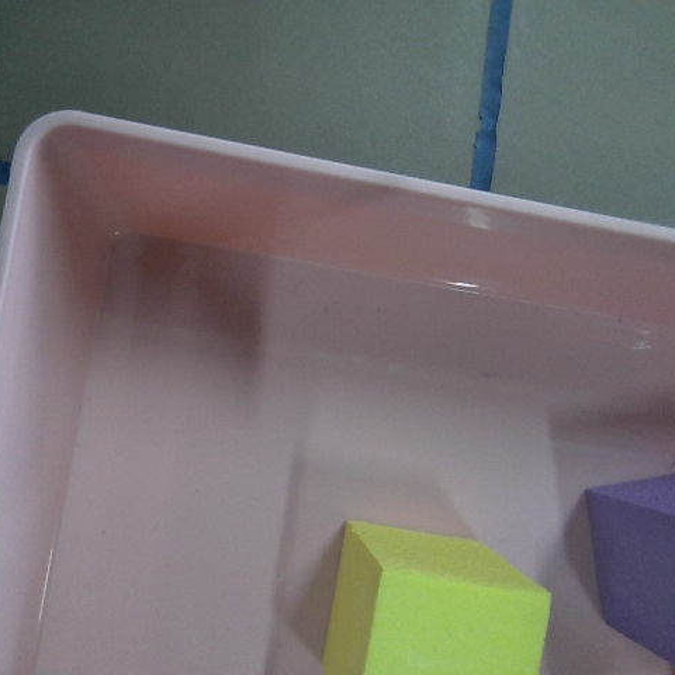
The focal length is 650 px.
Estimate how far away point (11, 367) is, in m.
0.191
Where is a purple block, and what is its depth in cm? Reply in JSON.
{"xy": [661, 563], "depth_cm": 25.2}
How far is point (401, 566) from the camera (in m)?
0.230
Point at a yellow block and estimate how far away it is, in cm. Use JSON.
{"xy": [435, 612], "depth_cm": 22.4}
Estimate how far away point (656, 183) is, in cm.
30.7
